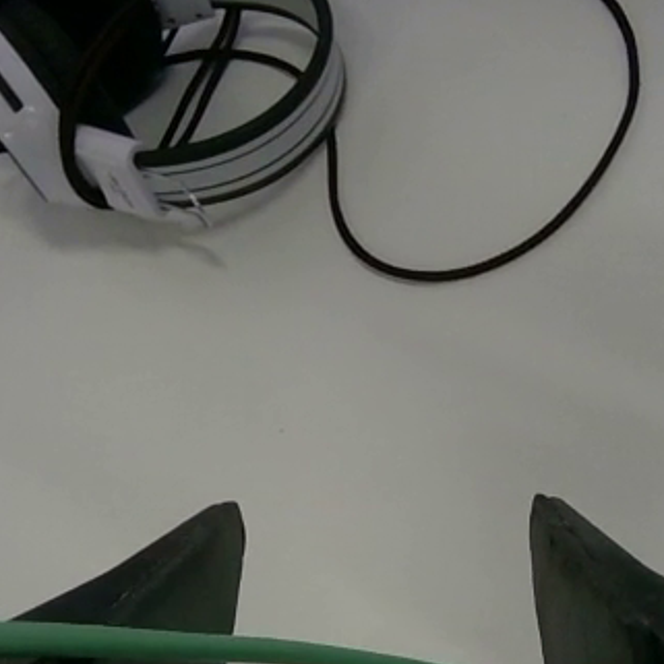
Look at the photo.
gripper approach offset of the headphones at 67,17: 31.8 centimetres.
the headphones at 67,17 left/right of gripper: Left.
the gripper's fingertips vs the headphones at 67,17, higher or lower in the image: Lower.
